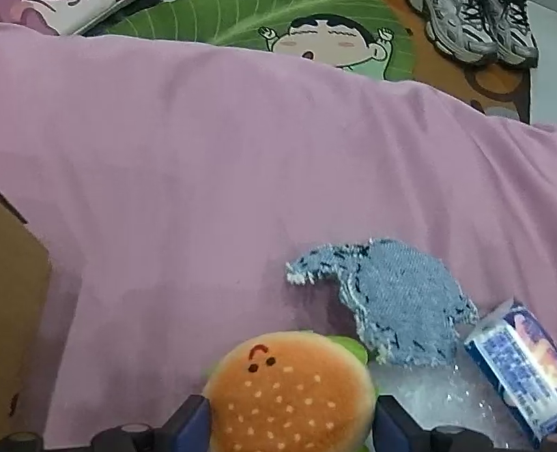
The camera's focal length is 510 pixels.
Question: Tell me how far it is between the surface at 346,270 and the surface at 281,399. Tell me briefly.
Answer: approx 5.1 centimetres

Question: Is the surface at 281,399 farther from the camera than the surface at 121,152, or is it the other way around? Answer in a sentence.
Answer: The surface at 121,152 is further away.

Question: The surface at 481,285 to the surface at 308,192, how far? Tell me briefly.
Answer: Around 8.0 centimetres.

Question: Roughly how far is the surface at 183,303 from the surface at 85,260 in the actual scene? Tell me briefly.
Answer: Looks like 4.1 centimetres.

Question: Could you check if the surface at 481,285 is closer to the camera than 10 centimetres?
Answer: no

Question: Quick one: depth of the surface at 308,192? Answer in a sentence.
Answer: The camera is 20.4 centimetres from the surface at 308,192.

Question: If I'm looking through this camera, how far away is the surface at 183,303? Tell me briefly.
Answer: Around 18.1 centimetres.

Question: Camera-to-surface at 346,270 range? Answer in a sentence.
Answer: The camera is 16.4 centimetres from the surface at 346,270.

